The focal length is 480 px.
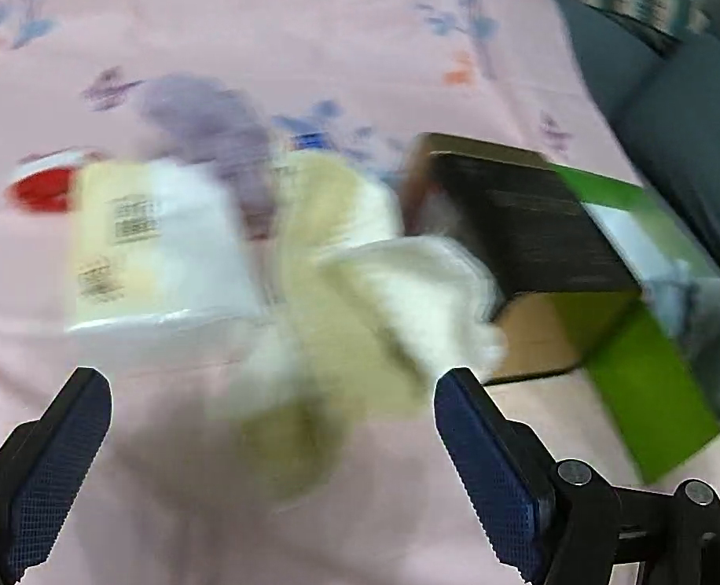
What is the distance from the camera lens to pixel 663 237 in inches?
17.64

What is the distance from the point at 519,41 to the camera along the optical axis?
24.64 inches

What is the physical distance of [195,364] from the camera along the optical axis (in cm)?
23.2

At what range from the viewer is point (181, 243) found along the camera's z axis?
224mm

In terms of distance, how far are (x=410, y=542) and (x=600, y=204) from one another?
39.1 centimetres

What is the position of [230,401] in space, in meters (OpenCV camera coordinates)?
(-0.063, 0.056, 0.232)

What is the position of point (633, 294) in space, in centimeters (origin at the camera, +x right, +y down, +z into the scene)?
(17.4, 0.6, 27.1)

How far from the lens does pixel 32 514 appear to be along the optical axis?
0.063m

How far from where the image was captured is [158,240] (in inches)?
8.62

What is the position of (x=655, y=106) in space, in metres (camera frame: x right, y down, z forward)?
(0.600, -0.335, 0.773)

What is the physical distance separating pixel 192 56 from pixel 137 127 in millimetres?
166

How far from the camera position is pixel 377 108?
507mm

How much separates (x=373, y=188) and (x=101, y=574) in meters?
0.260

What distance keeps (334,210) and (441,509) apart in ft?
0.591

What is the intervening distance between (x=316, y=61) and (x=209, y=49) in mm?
129

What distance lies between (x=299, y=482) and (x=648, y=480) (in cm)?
24.1

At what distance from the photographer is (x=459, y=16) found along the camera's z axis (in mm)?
591

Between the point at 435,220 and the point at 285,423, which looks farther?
the point at 435,220

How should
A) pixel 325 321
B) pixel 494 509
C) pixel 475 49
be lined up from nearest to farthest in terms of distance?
1. pixel 494 509
2. pixel 325 321
3. pixel 475 49

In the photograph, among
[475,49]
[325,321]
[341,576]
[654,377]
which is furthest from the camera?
[475,49]

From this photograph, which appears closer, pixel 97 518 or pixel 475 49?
pixel 97 518

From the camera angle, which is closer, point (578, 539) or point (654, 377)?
point (578, 539)

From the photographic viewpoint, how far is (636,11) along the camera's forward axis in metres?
0.868
